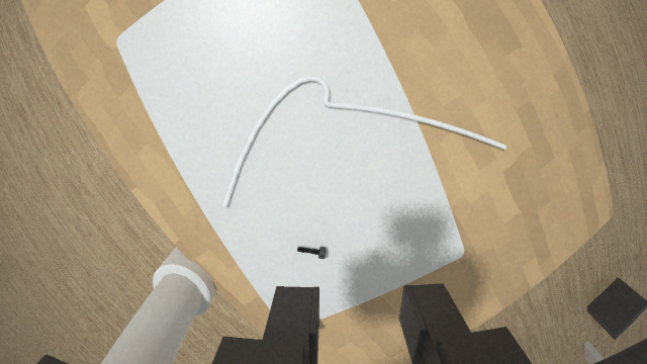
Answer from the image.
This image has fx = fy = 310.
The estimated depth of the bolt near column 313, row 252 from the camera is 37.5 centimeters.
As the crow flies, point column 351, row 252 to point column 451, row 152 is 17.5 centimeters.
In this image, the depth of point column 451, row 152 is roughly 35.4 centimeters.
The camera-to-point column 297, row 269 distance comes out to 39.4 centimeters.
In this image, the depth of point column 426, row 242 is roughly 38.4 centimeters.
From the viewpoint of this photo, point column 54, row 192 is 115.4 centimeters away.
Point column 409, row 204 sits 37.0 centimeters from the camera.
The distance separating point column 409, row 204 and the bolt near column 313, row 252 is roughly 13.0 centimeters.
